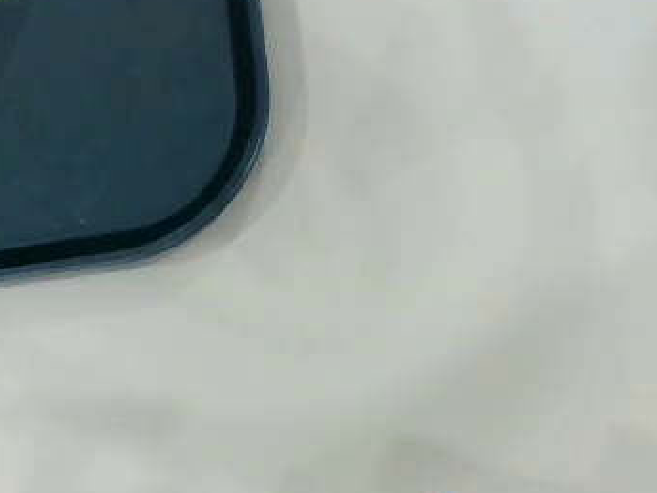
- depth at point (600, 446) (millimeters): 226
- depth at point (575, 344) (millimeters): 232
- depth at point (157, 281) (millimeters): 248
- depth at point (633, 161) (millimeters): 241
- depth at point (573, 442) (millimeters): 227
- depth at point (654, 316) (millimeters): 231
